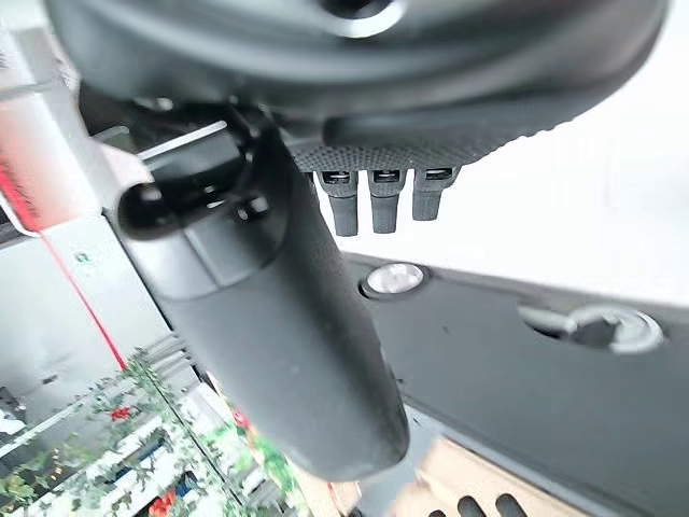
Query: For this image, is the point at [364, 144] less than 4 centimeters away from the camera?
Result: no
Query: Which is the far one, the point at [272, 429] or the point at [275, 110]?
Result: It would be the point at [272, 429].
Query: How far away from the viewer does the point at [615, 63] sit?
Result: I'd estimate 5.2 centimeters.
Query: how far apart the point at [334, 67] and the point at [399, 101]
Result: Estimated: 1.3 centimeters.
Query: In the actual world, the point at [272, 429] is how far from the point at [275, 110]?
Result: Around 7.2 centimeters, point to point.
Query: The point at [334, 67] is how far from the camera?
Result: Estimated at 4.7 centimeters.
